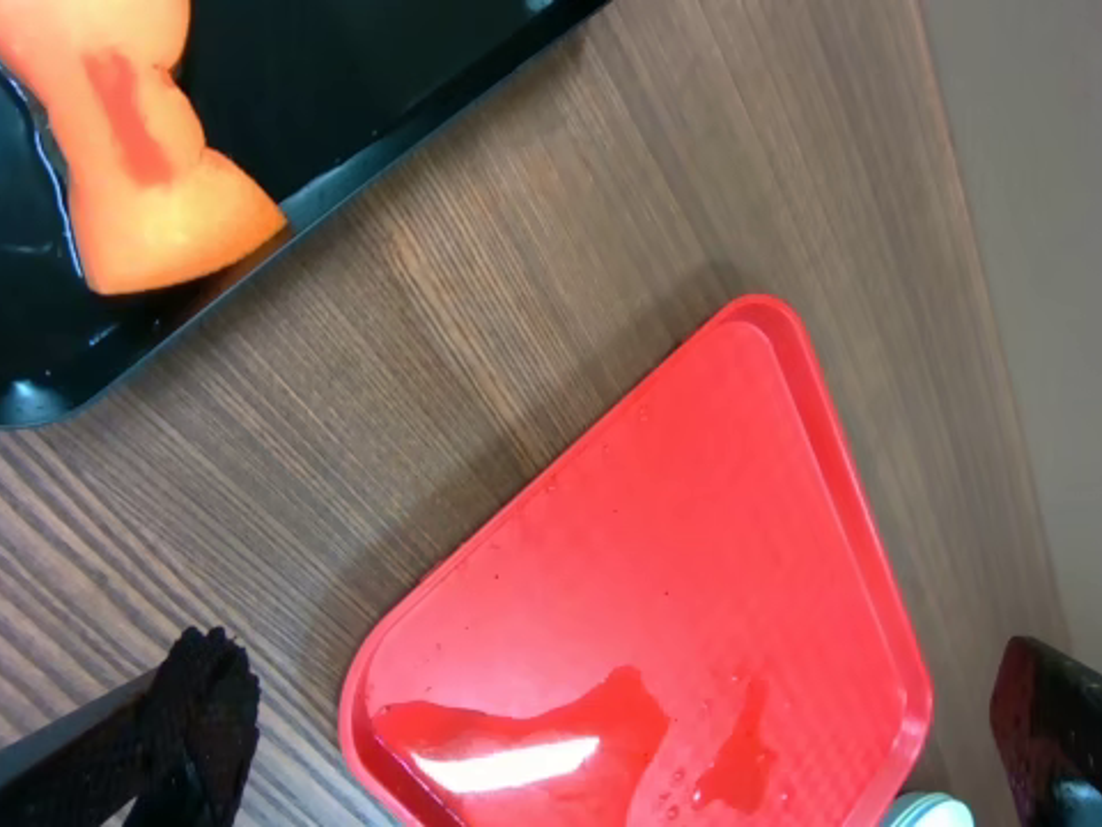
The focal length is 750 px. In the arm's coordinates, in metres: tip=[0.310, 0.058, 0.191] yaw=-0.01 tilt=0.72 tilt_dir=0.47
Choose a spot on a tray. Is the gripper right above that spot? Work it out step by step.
Tray: at (669, 573)
Where the gripper would land: (252, 440)
Error right in the picture ≈ 0.194 m
Error up in the picture ≈ -0.089 m
Picture right, in the arm's axes = (cos(yaw), sin(yaw)) = (cos(-0.01), sin(-0.01)) = (1.000, -0.010)
Picture up, in the arm's axes = (-sin(yaw), cos(yaw)) = (0.010, 1.000)
Move = error right × picture right + error up × picture up = 0.194 × (1.000, -0.010) + (-0.089) × (0.010, 1.000) = (0.193, -0.091) m
New position = tip + move = (0.310, 0.058) + (0.193, -0.091) = (0.503, -0.033) m
Distance to move = √(0.193² + (-0.091)²) = 0.213 m
Lined up (within 0.02 m)? 0.213 ≥ 0.02, so no
